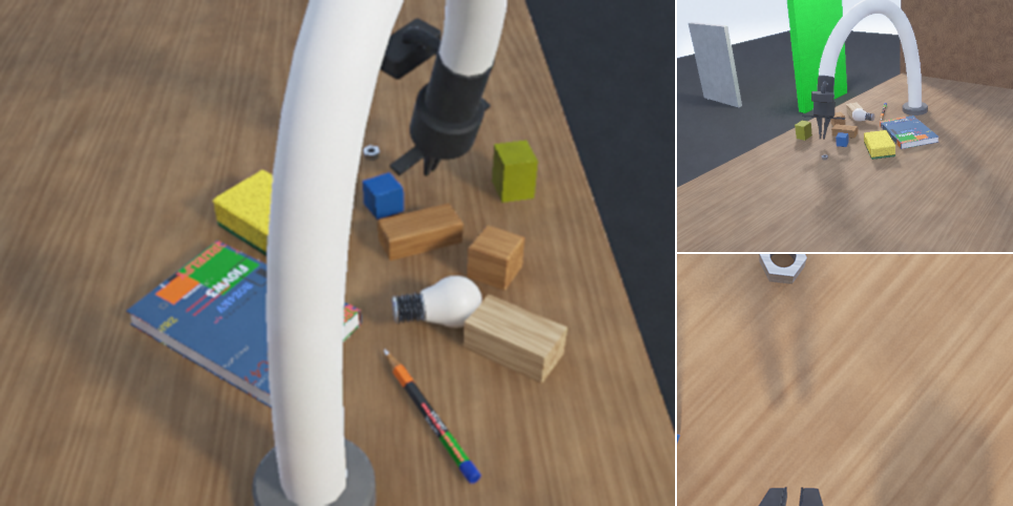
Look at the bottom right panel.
**Tell me which of the point at (991,266) and the point at (769,276) sits nearer to the lens. Use a full sentence.**
Depth-wise, of the point at (991,266) and the point at (769,276), the nearer is the point at (769,276).

**Estimate the real-world distance between the point at (852,339) and the point at (991,266). I need it in metres. Use a full sentence.**
distance from the point at (852,339) to the point at (991,266) is roughly 0.074 metres

**If I'm looking through this camera, how far away is the point at (994,443)? I need it in metres. Use a full sentence.**
From the viewpoint of this photo, the point at (994,443) is 0.161 metres away.

**Length of the straight line joining the point at (963,481) and the point at (991,497)? I need it in metres. Use a full sentence.**
Taking depth into account, the point at (963,481) and the point at (991,497) are 0.014 metres apart.

**I want to know how far the point at (963,481) is from the camera. I need it in metres. Use a full sentence.**
The distance from the camera to the point at (963,481) is 0.156 metres.

**What's the camera depth reading for the point at (991,497)? I need it in metres. Tell me briefly.**
The depth of the point at (991,497) is 0.158 metres.

**what depth is the point at (901,356) at
I need it in metres. Tell me briefly.**
The point at (901,356) sits 0.157 metres from the camera.

